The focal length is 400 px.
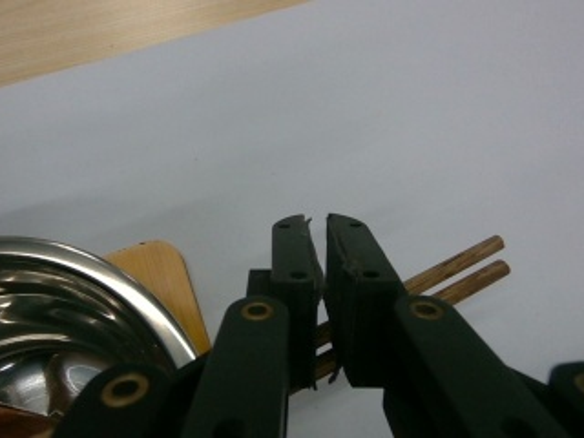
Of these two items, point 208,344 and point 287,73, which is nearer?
point 208,344

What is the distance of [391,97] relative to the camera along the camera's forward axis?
197 mm

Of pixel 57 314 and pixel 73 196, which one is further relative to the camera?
pixel 73 196

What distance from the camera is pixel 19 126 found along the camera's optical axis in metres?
0.18

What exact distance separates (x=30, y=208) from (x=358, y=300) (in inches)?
6.18

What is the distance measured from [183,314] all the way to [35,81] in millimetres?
141

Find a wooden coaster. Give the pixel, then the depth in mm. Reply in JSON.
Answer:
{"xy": [165, 281], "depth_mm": 156}

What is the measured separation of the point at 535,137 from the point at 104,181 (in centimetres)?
20.3

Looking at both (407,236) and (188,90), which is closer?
(407,236)

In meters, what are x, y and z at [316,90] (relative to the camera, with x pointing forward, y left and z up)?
(0.197, -0.012, 0.064)

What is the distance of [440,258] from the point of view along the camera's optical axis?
169mm

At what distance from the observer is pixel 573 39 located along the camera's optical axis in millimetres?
216

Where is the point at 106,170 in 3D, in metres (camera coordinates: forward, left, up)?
(0.176, 0.083, 0.022)

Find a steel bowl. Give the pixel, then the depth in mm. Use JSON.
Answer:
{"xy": [8, 302], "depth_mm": 119}

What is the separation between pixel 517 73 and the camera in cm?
20.6

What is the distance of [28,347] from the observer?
5.00 inches

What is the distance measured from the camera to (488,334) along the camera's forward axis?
15.8cm

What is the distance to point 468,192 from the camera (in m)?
0.18

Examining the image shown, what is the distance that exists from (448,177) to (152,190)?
134 millimetres
